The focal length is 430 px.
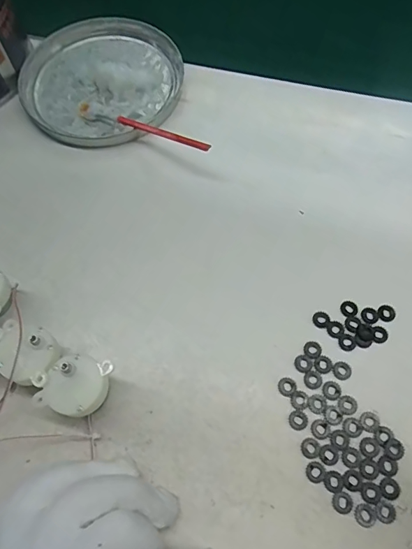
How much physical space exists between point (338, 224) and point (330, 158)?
5.6 cm

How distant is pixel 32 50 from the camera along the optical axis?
1.195 feet

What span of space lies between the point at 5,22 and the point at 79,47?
0.205 ft

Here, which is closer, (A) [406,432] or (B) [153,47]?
(A) [406,432]

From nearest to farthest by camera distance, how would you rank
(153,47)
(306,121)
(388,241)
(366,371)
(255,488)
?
(255,488) < (366,371) < (388,241) < (306,121) < (153,47)

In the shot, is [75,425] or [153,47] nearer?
[75,425]

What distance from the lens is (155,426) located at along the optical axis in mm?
243

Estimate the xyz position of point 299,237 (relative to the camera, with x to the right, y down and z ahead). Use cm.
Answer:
(6.4, -2.5, 29.2)

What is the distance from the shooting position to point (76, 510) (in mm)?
196

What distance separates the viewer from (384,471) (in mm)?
229

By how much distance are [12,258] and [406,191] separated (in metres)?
0.274

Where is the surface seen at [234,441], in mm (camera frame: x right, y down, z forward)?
(16, 93, 239)

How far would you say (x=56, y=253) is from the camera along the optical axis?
0.947 feet

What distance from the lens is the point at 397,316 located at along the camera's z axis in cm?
26.5

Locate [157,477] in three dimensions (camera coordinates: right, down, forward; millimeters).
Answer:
(-26, 109, 231)

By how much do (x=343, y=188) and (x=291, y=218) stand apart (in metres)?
0.047

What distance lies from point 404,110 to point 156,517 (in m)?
0.329

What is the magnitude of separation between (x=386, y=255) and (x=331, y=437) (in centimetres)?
12.4

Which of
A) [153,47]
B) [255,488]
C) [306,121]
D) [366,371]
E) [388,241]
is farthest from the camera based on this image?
[153,47]

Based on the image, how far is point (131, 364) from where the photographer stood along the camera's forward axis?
25.5 cm

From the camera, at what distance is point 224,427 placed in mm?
242

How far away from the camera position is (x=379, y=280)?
0.277 m
